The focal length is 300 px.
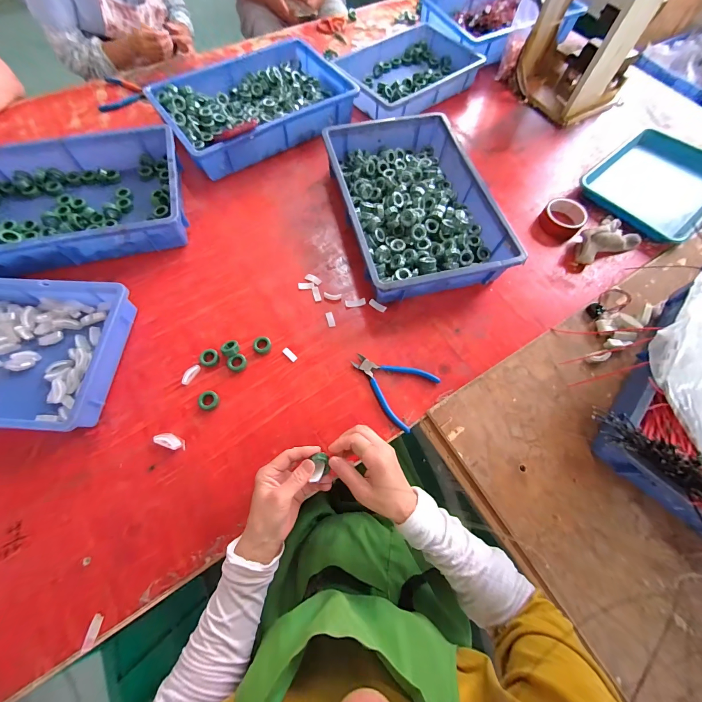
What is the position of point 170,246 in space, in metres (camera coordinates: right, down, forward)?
(-0.362, -0.211, 0.607)

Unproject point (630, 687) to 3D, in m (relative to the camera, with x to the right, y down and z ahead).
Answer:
(0.352, 0.424, 0.380)

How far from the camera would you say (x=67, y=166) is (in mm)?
667

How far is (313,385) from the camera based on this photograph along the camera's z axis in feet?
1.703

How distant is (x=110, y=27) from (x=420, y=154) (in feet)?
3.356

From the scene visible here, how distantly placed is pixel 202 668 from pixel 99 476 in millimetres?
294

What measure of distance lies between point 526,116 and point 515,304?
25.81 inches

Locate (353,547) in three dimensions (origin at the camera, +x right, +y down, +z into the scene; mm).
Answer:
(4, 299, 458)

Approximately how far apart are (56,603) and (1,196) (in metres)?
0.794

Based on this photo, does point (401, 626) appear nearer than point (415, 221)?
Yes

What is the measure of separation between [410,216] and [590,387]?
0.444 m

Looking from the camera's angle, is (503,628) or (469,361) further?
(469,361)

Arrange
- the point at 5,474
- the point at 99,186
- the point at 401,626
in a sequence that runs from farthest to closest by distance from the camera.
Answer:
1. the point at 99,186
2. the point at 5,474
3. the point at 401,626

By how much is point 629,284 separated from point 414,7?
45.75 inches

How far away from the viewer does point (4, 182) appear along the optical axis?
65.3 cm

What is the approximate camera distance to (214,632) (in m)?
0.343

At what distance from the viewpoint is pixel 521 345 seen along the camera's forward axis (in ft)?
1.830

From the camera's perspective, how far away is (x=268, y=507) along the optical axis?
36.6 centimetres

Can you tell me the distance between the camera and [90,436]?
469mm

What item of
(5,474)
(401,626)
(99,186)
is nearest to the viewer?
(401,626)

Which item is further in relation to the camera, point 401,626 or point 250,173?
point 250,173

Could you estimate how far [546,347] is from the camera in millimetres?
551

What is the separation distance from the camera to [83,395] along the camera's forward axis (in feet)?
1.446
